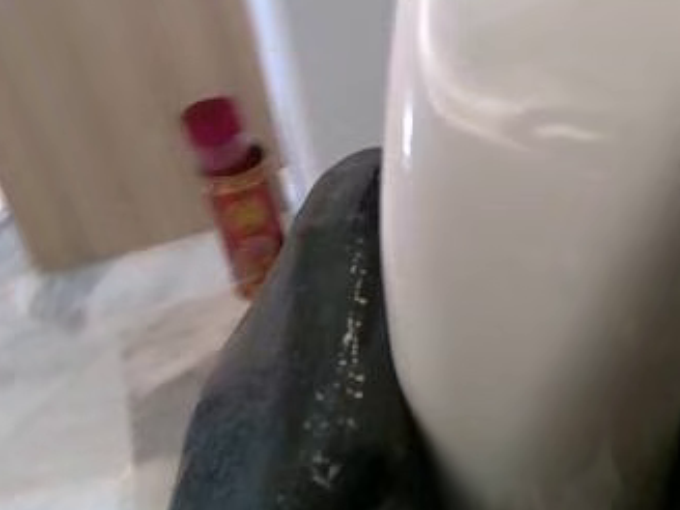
The point at x=316, y=83 or the point at x=243, y=235, which one's closer?
The point at x=316, y=83
I'm trying to tell which is farther from the camera, the point at x=231, y=247 or the point at x=533, y=210.
The point at x=231, y=247
the point at x=227, y=183 further from lens than the point at x=309, y=75
Reply YES or NO.
YES
How far apart, point to point, are the point at x=316, y=83 and the point at x=533, y=210?
Approx. 81.8 cm
Distance between the point at x=243, y=235 and the point at x=309, y=75 please
Approx. 36.6 cm
What's the distance to the point at x=148, y=457 from the camera position?
Approx. 107.6 cm
Length of the straight line joining the point at x=227, y=183 and the point at x=148, y=457?
Approx. 35.8 cm
